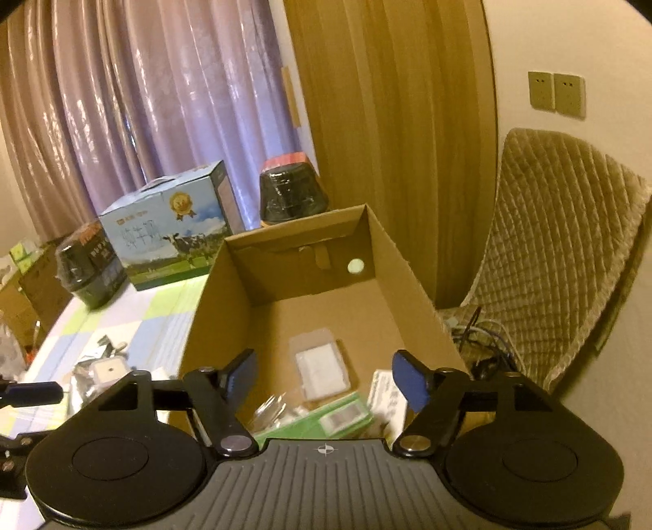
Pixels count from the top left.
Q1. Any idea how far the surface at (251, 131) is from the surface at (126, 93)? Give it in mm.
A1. I'd say 706 millimetres.

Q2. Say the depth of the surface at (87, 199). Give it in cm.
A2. 128.2 centimetres from the camera.

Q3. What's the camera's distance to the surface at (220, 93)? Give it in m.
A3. Its depth is about 1.174 metres.

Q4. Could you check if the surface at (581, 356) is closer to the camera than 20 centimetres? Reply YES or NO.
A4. NO

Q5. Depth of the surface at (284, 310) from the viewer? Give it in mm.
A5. About 466 millimetres from the camera.

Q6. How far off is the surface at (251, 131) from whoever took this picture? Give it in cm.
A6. About 128.9 centimetres from the camera.

